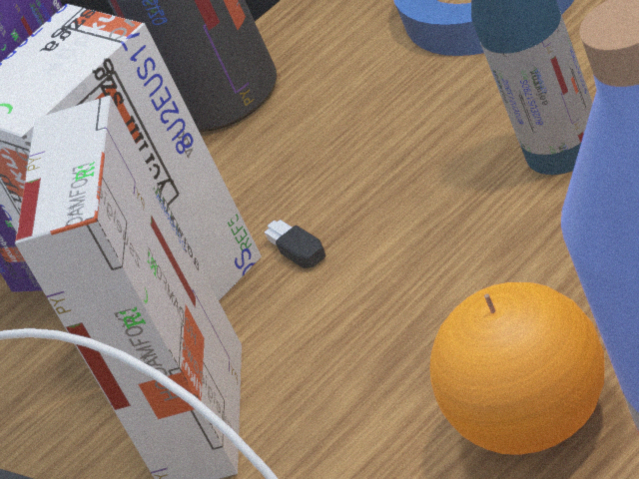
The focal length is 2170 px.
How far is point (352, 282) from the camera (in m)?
1.172
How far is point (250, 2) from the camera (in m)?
3.107
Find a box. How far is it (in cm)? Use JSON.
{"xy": [130, 288], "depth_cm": 101.2}
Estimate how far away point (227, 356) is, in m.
1.131
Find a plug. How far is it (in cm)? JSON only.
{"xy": [296, 243], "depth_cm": 119.6}
